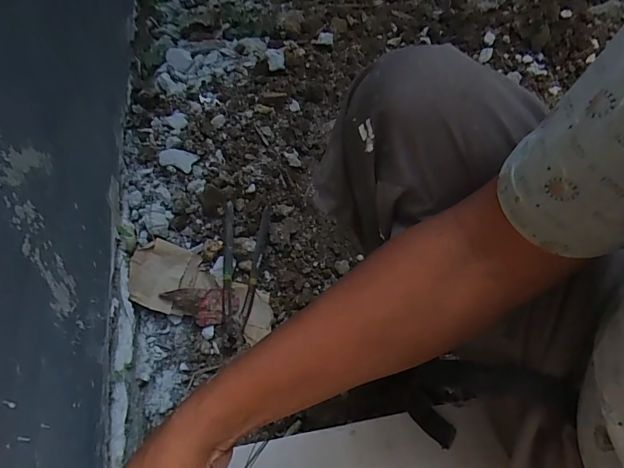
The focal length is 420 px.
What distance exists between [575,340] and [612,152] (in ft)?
0.553

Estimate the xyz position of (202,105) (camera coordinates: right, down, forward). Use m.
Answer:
(-0.206, -0.241, 0.781)

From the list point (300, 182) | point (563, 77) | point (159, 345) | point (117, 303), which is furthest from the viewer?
point (563, 77)

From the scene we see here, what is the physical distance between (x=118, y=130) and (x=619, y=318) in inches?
28.49

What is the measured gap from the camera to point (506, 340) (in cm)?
33.9

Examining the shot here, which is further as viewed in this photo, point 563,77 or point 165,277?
point 563,77

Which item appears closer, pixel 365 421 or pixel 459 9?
pixel 365 421

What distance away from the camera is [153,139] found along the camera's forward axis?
28.34 inches

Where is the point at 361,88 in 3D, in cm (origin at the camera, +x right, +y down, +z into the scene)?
(3.8, -11.2, 32.1)

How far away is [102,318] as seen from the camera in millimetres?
492

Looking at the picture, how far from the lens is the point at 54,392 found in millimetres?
358

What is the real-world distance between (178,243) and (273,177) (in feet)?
0.619

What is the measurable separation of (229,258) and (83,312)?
9.33 inches

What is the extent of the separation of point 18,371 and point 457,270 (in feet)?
1.075

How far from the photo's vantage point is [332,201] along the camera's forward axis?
1.302 feet

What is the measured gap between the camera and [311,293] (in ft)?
2.168

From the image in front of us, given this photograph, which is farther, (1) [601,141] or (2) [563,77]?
(2) [563,77]

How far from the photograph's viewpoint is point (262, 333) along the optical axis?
633 millimetres

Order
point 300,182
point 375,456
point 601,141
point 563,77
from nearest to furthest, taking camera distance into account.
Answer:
point 601,141, point 375,456, point 300,182, point 563,77

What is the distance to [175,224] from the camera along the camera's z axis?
26.75 inches

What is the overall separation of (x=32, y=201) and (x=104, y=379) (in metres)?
0.223

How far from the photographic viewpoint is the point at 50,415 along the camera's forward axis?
1.134 ft

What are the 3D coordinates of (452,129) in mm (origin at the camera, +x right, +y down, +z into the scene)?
(99, -74, 296)
